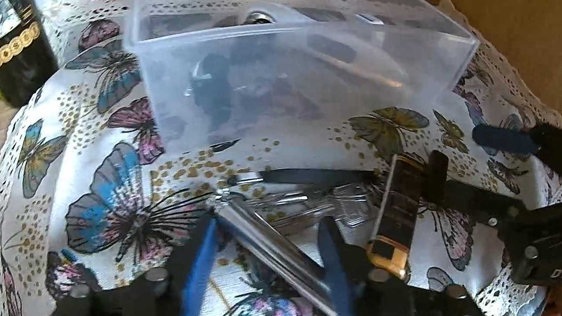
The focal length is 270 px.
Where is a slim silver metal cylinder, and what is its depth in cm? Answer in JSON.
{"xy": [250, 229], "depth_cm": 11.3}
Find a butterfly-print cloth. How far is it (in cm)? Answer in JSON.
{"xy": [94, 205], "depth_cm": 11.8}
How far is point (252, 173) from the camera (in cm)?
14.2
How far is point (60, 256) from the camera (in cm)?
9.3
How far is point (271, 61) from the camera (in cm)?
11.6
